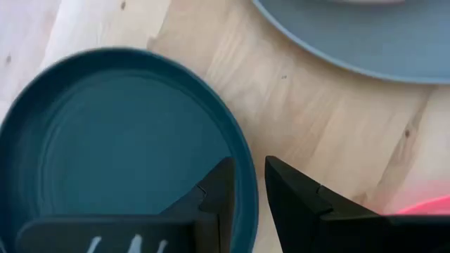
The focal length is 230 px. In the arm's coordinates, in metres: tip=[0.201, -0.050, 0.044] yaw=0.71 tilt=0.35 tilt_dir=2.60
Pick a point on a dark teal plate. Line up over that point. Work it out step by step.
Dark teal plate: at (112, 154)
Going straight down, the gripper lands at: (249, 156)
Error right in the picture ≈ -0.106 m
Error up in the picture ≈ -0.002 m
Picture right, in the arm's axes = (cos(yaw), sin(yaw)) = (cos(0.71), sin(0.71)) = (0.758, 0.652)
Picture up, in the arm's axes = (-sin(yaw), cos(yaw)) = (-0.652, 0.758)
Move = error right × picture right + error up × picture up = -0.106 × (0.758, 0.652) + (-0.002) × (-0.652, 0.758) = (-0.079, -0.071) m
Goal = tip + move = (0.201, -0.050) + (-0.079, -0.071) = (0.122, -0.121) m
Length of the move = √((-0.079)² + (-0.071)²) = 0.106 m
Lined up before the move (within 0.02 m)? 0.106 ≥ 0.02, so no
